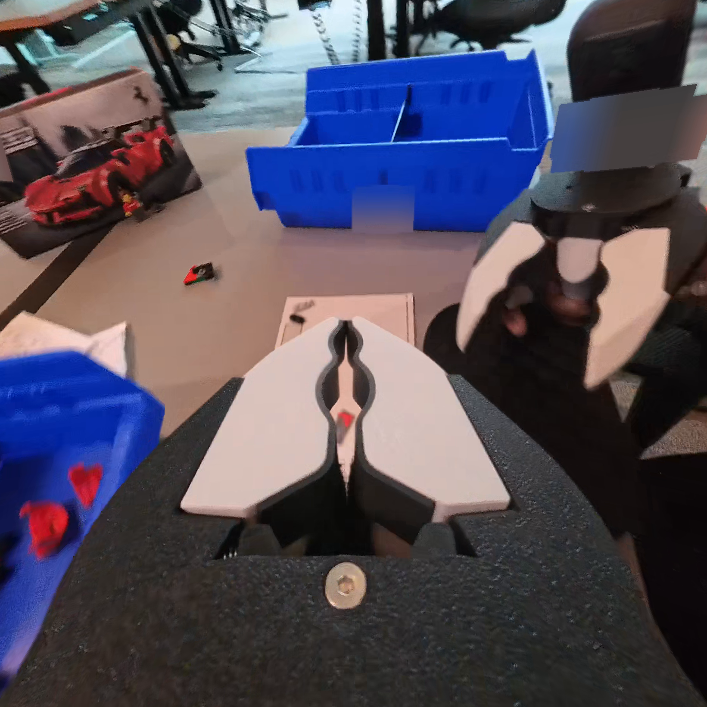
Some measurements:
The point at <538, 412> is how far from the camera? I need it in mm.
approx. 235mm
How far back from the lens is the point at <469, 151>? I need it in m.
approx. 0.29m
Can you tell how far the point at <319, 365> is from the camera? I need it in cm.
approx. 10cm
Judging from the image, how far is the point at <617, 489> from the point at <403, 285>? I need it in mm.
approx. 225mm
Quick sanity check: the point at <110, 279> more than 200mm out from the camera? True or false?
true
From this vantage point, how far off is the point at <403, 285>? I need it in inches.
approx. 13in
